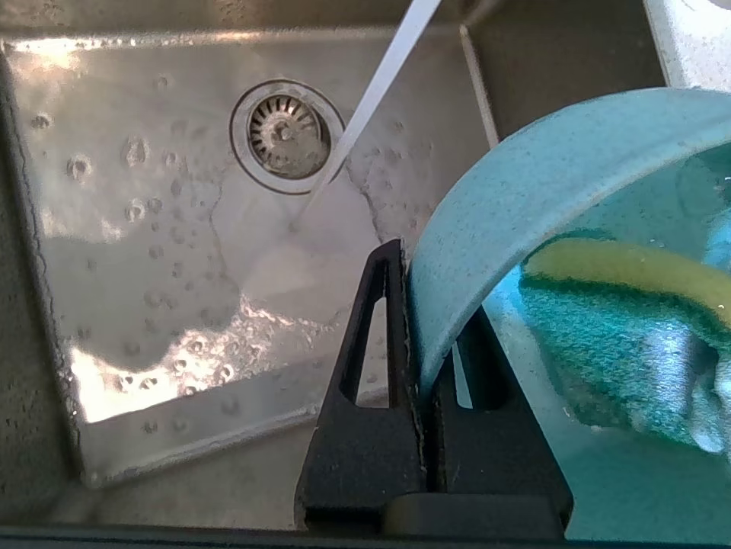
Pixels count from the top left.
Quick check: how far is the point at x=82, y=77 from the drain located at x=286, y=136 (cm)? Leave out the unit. 18.7
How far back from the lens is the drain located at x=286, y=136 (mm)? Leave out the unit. 505
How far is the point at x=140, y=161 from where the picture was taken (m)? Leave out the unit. 0.445
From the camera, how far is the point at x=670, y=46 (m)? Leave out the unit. 0.400
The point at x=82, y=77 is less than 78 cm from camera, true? yes
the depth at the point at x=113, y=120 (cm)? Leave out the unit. 43.9
